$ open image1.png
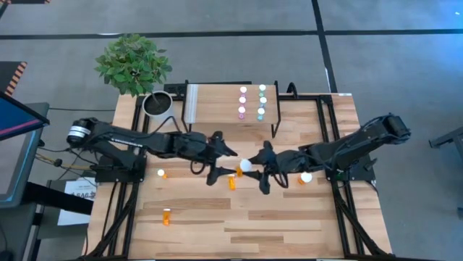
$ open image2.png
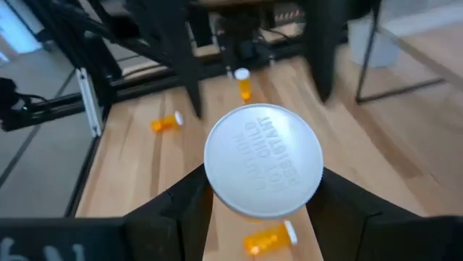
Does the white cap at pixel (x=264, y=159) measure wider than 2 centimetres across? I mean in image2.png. Yep.
